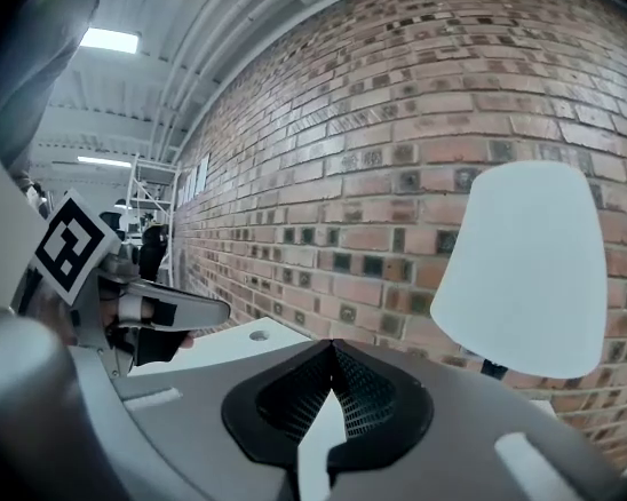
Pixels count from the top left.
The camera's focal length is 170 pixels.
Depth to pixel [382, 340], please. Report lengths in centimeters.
32.2 cm
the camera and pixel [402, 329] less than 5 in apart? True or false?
false
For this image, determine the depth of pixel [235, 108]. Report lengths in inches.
35.2 in
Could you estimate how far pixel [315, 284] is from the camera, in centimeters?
44.1 cm
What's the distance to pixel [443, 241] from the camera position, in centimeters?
25.5 cm
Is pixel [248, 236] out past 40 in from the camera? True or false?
false
